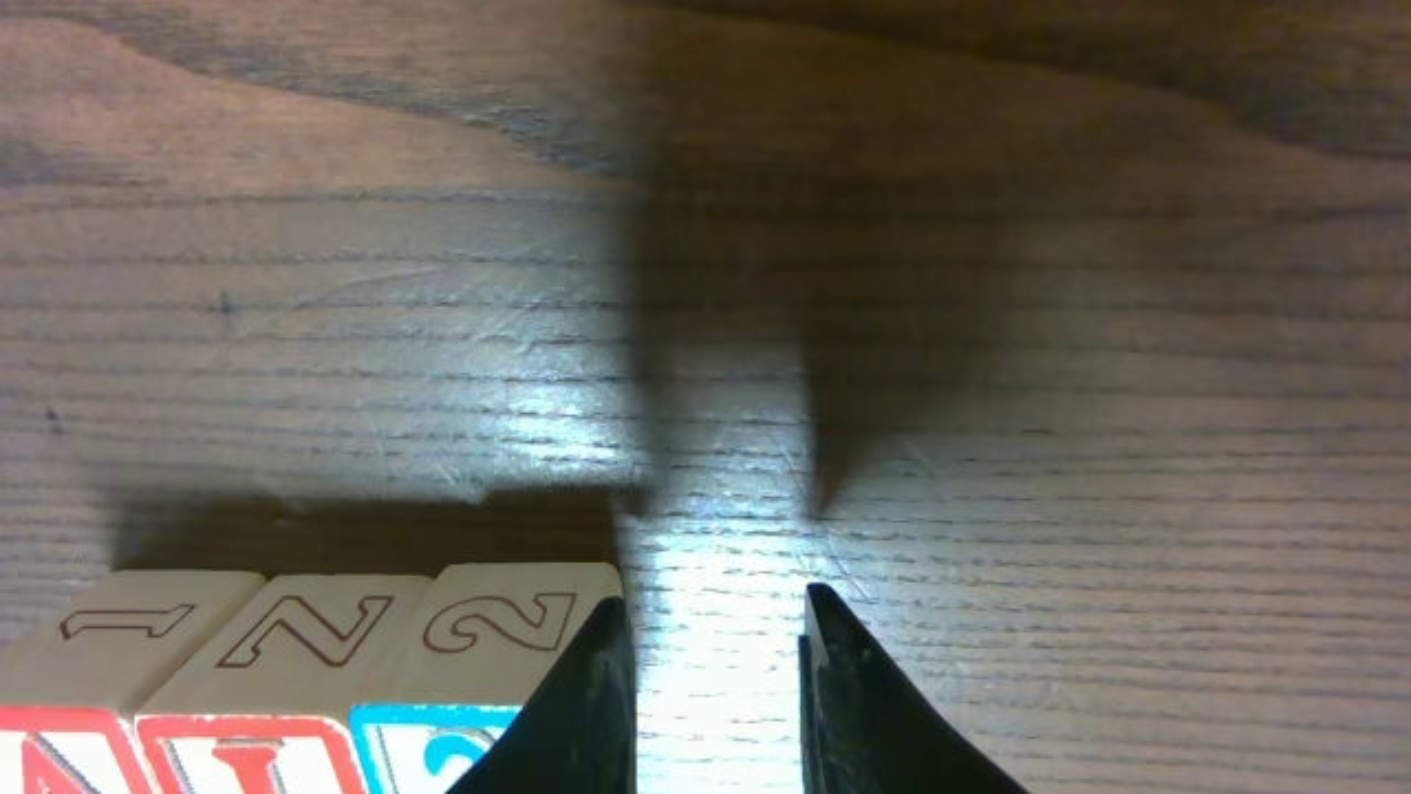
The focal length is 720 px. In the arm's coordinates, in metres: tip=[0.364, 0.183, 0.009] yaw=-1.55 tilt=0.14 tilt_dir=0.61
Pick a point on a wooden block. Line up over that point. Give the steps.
Wooden block: pixel (501, 614)
Spot straight below the gripper: (706, 584)
Error right in the image ≈ -0.028 m
Error up in the image ≈ 0.002 m
Image right, in the arm's axes = (cos(yaw), sin(yaw)) = (cos(-1.55), sin(-1.55)) = (0.021, -1.000)
Image up, in the arm's axes = (-sin(yaw), cos(yaw)) = (1.000, 0.021)
Move = error right × image right + error up × image up = -0.028 × (0.021, -1.000) + 0.002 × (1.000, 0.021) = (0.001, 0.028) m
New position = tip + move = (0.364, 0.183) + (0.001, 0.028) = (0.365, 0.211) m
Distance to move = √(0.001² + 0.028²) = 0.028 m
Already lined up (within 0.02 m)? 0.028 ≥ 0.02, so no
